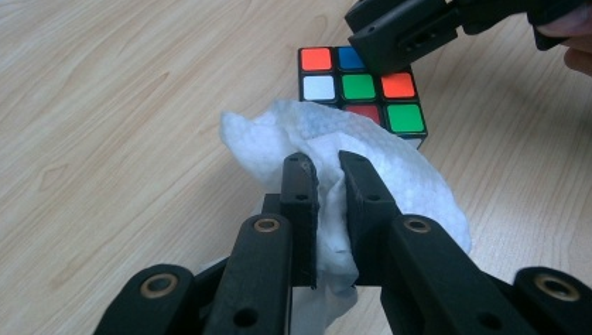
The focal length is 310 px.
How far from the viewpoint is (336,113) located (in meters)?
0.111

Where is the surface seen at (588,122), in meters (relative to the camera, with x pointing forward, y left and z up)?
(0.199, -0.190, 0.029)

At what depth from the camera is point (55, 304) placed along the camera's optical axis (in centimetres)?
15.8

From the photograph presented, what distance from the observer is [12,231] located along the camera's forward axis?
17.6 centimetres

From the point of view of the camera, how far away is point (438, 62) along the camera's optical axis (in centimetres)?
22.3

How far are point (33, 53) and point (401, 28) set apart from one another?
0.277m

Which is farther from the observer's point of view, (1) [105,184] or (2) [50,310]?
(1) [105,184]

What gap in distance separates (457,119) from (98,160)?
0.773 feet

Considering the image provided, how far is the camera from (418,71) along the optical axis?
0.722 feet

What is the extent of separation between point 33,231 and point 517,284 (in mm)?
229

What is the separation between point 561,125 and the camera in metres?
0.198

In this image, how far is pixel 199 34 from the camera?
242 mm

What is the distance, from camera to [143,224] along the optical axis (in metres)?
0.176

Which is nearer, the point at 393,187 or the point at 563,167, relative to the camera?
the point at 393,187

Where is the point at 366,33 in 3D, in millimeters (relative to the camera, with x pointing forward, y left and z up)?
(131, -30, 58)

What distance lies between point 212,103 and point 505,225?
0.641ft

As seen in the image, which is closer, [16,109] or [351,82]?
[351,82]

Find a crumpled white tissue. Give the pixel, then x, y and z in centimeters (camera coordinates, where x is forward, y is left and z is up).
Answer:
(390, 167), at (9.9, -3.0, 0.0)
